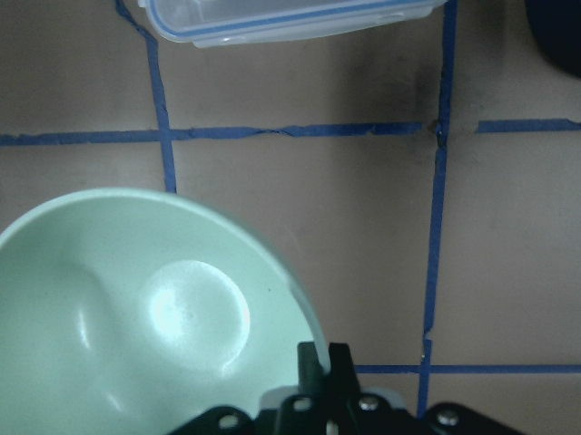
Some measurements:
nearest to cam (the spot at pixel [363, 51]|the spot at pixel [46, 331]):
the spot at pixel [46, 331]
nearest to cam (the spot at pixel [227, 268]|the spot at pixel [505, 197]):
the spot at pixel [227, 268]
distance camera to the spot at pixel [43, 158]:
375 mm
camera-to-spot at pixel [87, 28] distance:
340 mm
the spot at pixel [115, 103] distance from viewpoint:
358 mm
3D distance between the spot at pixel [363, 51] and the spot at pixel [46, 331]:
288 mm
